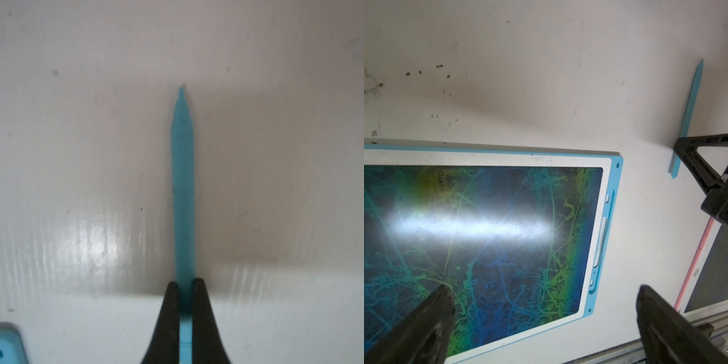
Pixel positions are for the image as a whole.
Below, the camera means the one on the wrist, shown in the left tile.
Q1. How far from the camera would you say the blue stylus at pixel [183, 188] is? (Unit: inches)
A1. The blue stylus at pixel [183, 188] sits about 3.3 inches away.

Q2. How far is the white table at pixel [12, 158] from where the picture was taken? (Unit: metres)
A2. About 0.083 metres.

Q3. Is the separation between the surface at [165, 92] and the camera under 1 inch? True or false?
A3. False.

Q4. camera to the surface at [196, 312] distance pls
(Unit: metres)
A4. Maybe 0.077 metres.

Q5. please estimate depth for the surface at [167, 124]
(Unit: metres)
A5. The depth is 0.087 metres.

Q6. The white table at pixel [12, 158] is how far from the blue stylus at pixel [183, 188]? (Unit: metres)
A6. 0.072 metres or so.

